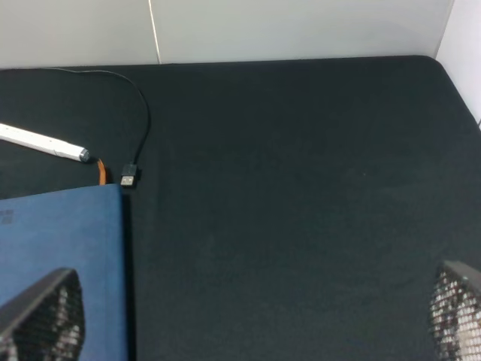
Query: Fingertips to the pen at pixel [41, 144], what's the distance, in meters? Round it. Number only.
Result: 0.44
